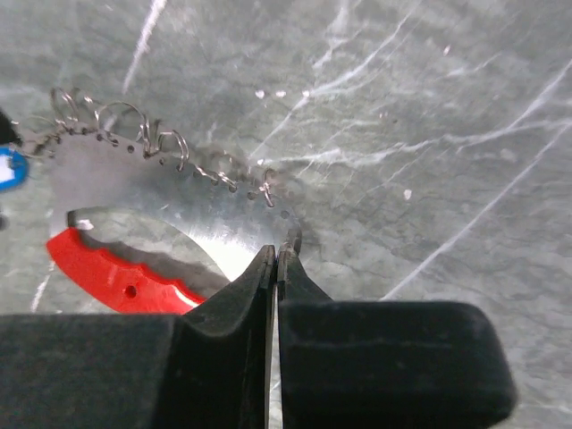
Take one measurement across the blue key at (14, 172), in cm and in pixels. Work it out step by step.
Real size ≈ 1.9 cm
Edge pixels: (14, 151), (14, 186)
Size in pixels = 186 - 151 = 35 px
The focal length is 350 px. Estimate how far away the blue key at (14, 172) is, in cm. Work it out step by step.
Depth = focal length · real size / size in pixels = 350 · 1.9 / 35 = 19.0 cm
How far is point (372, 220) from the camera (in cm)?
18.5
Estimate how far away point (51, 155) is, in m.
0.193
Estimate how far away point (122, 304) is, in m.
0.185
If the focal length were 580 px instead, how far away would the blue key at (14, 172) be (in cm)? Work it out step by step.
Depth = focal length · real size / size in pixels = 580 · 1.9 / 35 = 31.5 cm
